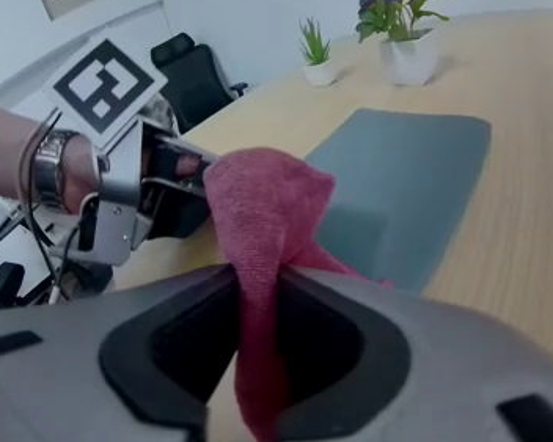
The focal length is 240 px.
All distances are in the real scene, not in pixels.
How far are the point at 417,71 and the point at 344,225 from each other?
260 mm

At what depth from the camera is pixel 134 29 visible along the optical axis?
1260mm

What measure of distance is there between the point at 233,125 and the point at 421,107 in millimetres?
344

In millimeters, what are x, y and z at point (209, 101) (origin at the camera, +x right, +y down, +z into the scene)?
(-523, -909, 1613)

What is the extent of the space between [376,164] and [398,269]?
0.10 m

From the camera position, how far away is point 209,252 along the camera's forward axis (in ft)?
0.73

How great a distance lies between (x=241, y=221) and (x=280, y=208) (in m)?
0.02

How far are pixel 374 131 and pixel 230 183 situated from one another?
7.40 inches

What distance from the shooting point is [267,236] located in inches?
4.17

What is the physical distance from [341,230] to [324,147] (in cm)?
11.4

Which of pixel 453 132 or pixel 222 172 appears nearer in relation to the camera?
pixel 222 172

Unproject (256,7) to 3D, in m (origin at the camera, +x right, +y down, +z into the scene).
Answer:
(-0.092, -1.150, 0.934)

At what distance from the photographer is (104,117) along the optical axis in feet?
0.40

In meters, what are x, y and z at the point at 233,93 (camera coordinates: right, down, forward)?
(-0.346, -1.007, 1.669)

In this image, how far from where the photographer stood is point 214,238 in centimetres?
23.4

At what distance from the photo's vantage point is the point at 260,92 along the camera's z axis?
54.7cm

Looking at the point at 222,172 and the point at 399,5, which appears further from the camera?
the point at 399,5

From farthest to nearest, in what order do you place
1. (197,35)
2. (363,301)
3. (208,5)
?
(197,35)
(208,5)
(363,301)

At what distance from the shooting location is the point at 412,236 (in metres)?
0.14

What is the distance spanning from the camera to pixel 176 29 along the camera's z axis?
140.6 centimetres

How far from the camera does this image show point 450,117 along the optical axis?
191 millimetres

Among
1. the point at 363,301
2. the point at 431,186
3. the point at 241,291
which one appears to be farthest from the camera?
the point at 431,186
